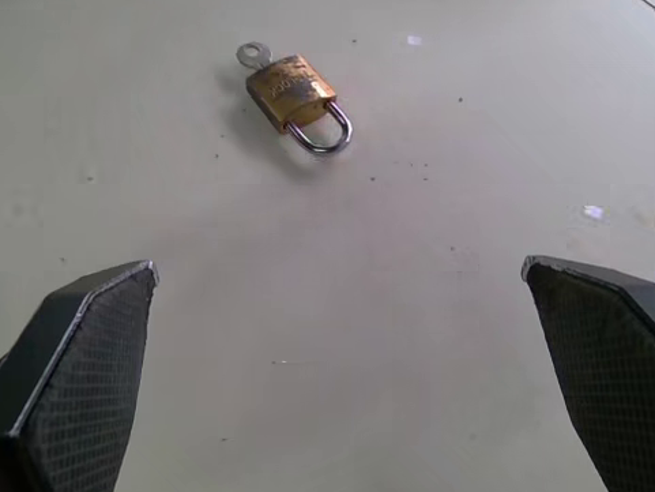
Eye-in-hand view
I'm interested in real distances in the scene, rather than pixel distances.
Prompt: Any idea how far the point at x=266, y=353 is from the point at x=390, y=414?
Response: ~3.7 centimeters.

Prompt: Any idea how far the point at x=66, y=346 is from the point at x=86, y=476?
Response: ~1.7 centimeters.

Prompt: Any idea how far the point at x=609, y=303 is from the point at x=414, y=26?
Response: ~17.8 centimeters.

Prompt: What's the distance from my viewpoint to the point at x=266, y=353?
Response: ~14.6 centimeters.

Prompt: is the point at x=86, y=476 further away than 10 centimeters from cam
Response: No.

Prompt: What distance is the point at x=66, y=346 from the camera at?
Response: ~6.4 centimeters.

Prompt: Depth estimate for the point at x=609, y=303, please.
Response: ~7.7 centimeters.

